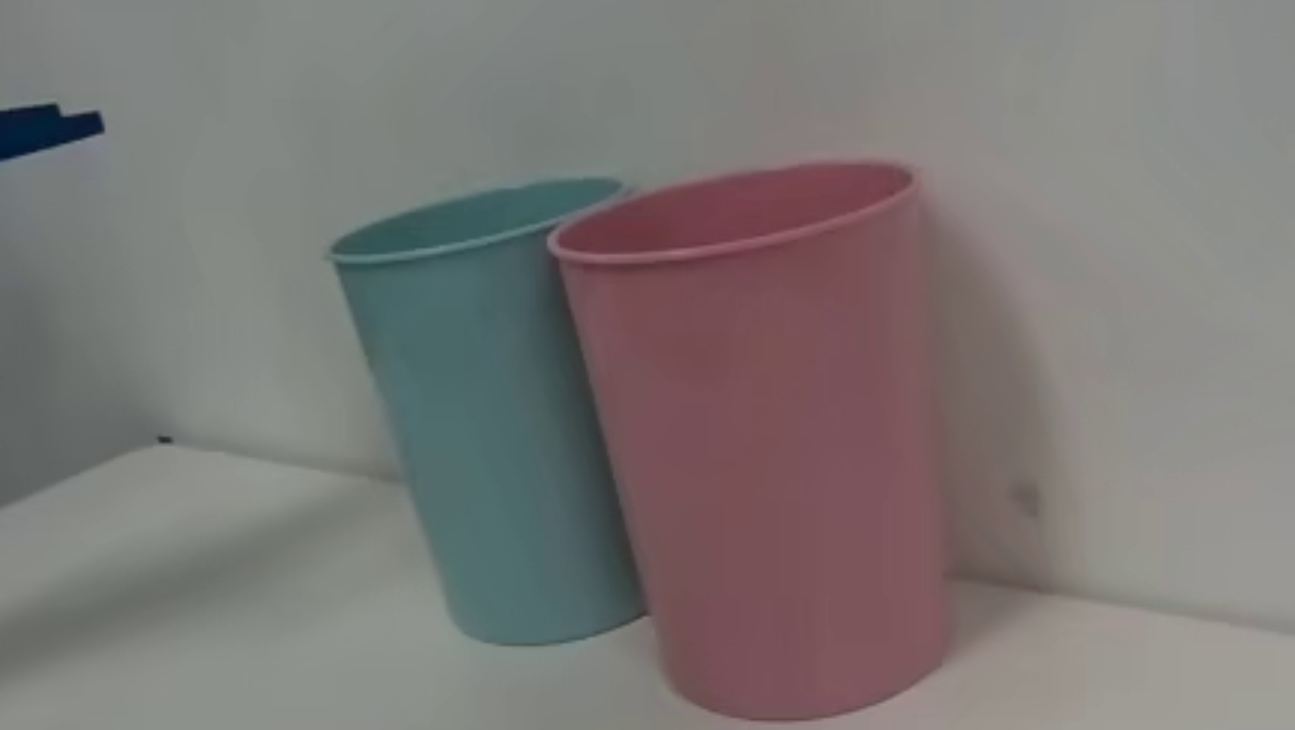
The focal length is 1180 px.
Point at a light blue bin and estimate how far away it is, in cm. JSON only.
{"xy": [497, 423], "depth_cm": 58.9}
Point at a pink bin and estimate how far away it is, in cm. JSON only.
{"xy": [767, 456], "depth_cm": 48.2}
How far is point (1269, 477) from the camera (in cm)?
51.5
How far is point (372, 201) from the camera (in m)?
0.790
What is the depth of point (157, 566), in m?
0.845
